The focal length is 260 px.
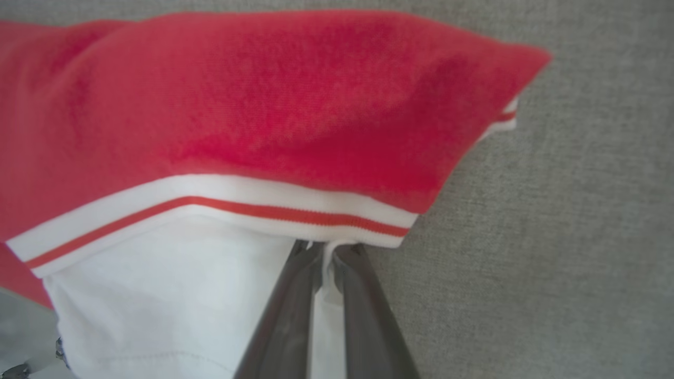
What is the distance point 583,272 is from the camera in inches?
3.09

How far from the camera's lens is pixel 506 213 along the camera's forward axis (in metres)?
0.080

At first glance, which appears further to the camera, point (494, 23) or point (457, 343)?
point (457, 343)

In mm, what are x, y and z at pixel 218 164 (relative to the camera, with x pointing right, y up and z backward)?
(-35, 8, -78)

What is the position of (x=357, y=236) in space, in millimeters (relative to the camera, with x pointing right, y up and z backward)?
(7, -15, -82)

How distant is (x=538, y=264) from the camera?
8.1cm

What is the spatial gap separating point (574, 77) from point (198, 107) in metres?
0.108

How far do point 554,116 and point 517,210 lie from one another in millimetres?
29

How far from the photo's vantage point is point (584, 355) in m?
0.085

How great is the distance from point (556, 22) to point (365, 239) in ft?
0.269

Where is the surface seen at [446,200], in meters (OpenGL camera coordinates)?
(0.035, -0.003, -0.082)

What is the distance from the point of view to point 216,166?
0.079 metres

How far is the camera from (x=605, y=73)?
6.8 centimetres

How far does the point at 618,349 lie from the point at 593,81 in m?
0.089

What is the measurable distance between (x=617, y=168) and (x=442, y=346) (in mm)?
79

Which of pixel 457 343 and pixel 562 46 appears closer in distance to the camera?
pixel 562 46

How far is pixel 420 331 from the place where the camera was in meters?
0.093

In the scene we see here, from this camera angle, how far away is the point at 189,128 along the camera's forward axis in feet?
0.256

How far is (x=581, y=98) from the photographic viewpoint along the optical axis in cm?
7.0

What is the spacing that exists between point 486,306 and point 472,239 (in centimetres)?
2.4
